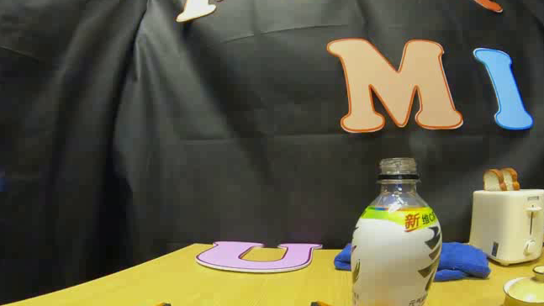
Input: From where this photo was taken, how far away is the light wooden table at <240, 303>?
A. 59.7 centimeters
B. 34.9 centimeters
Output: B. 34.9 centimeters
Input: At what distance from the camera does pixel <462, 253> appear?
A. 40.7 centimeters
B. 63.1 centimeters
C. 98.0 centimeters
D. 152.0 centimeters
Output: A. 40.7 centimeters
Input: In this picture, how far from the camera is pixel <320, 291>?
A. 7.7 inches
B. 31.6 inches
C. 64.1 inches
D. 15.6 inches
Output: D. 15.6 inches
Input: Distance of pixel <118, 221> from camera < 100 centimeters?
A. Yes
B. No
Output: A. Yes
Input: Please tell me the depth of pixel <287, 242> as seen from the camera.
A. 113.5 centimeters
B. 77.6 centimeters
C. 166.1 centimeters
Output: B. 77.6 centimeters
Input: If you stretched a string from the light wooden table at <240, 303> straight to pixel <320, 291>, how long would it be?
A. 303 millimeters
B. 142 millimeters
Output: B. 142 millimeters
